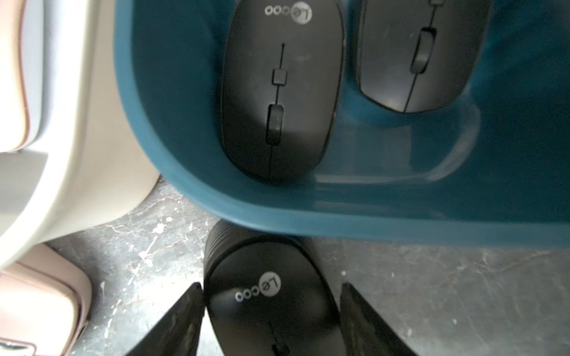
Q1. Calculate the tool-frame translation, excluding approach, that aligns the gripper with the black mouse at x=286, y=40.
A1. 0.4 cm right and 9.9 cm up

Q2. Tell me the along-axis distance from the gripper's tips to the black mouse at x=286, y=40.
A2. about 4.0 cm

